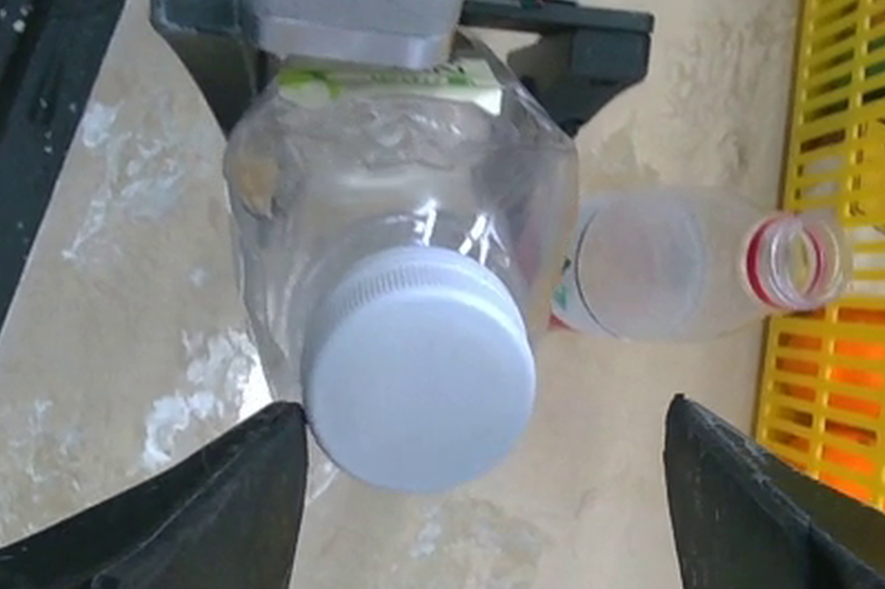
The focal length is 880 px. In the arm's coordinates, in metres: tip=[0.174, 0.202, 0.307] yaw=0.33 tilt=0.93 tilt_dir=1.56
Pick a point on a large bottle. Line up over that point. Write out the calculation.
Large bottle: pixel (408, 201)
Where the gripper would land: (482, 420)
Error right in the image ≈ -0.001 m
Error up in the image ≈ 0.040 m
Image right, in the arm's axes = (cos(yaw), sin(yaw)) = (cos(0.33), sin(0.33)) = (0.946, 0.324)
Image up, in the arm's axes = (-sin(yaw), cos(yaw)) = (-0.324, 0.946)
Move = error right · image right + error up · image up = -0.001 · (0.946, 0.324) + 0.040 · (-0.324, 0.946) = (-0.014, 0.038) m
Target = tip + move = (0.174, 0.202) + (-0.014, 0.038) = (0.160, 0.240) m
Length of the move = √((-0.014)² + 0.038²) = 0.040 m
Already lined up (within 0.02 m)? 0.040 ≥ 0.02, so no
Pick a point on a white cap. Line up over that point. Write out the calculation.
White cap: pixel (421, 381)
Where the gripper would land: (482, 420)
Error right in the image ≈ -0.012 m
Error up in the image ≈ 0.007 m
Image right, in the arm's axes = (cos(yaw), sin(yaw)) = (cos(0.33), sin(0.33)) = (0.946, 0.324)
Image up, in the arm's axes = (-sin(yaw), cos(yaw)) = (-0.324, 0.946)
Move = error right · image right + error up · image up = -0.012 · (0.946, 0.324) + 0.007 · (-0.324, 0.946) = (-0.014, 0.003) m
Target = tip + move = (0.174, 0.202) + (-0.014, 0.003) = (0.160, 0.205) m
Length of the move = √((-0.014)² + 0.003²) = 0.014 m
Already lined up (within 0.02 m)? 0.014 < 0.02, so yes
